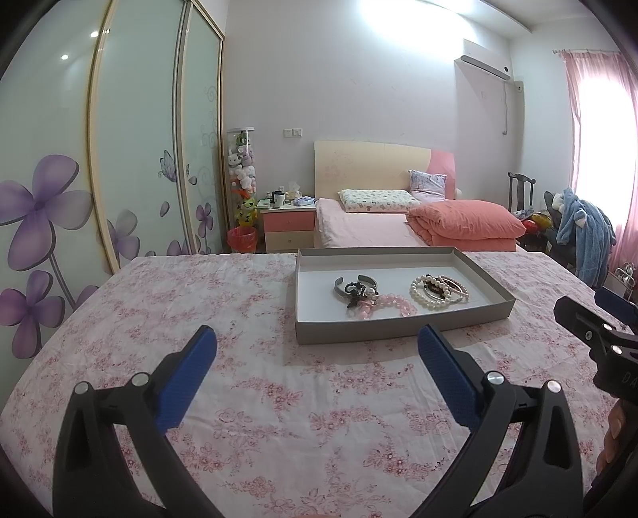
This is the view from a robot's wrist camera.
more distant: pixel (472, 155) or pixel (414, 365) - pixel (472, 155)
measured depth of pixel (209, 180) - 6.0 feet
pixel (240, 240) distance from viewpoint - 6.5 feet
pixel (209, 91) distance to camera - 5.2 feet
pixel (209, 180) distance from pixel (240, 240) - 1.9 feet
